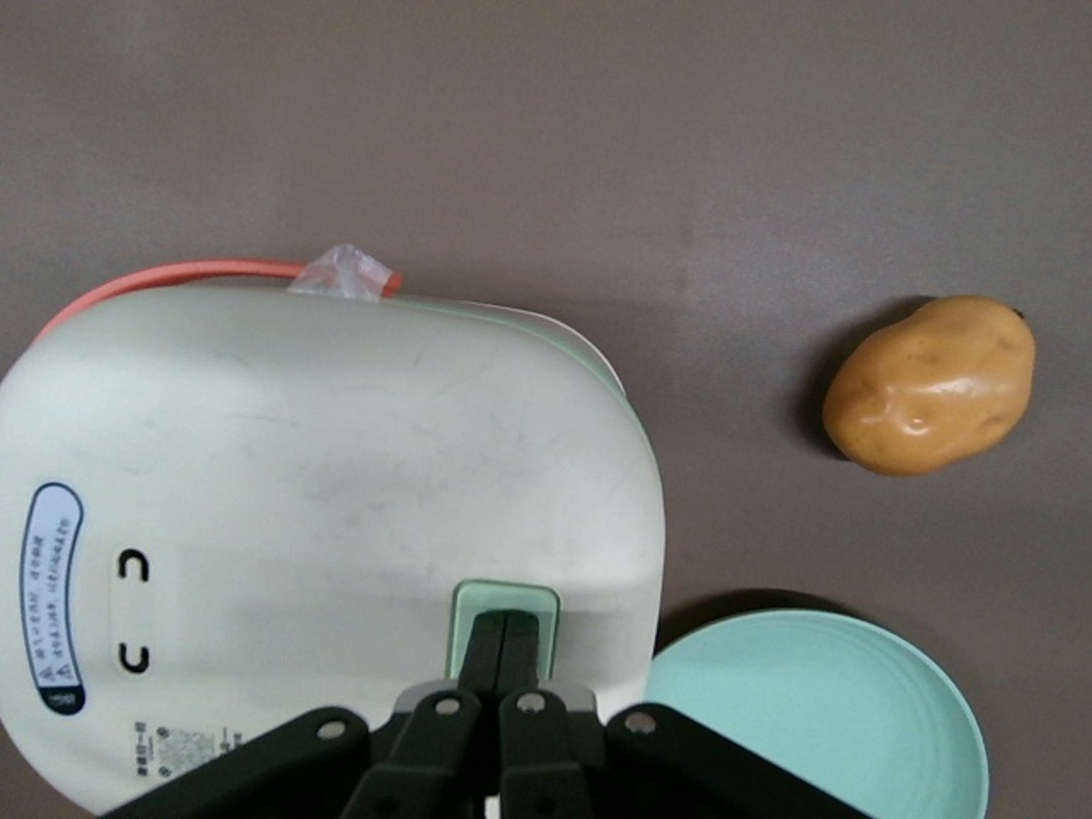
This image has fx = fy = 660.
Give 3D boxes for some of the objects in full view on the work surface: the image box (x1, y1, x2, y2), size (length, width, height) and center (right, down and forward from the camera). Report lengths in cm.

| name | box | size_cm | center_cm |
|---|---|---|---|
| yellow potato | [822, 295, 1036, 476] | [8.7, 6.1, 5.6] | [16.5, -1.1, 29.2] |

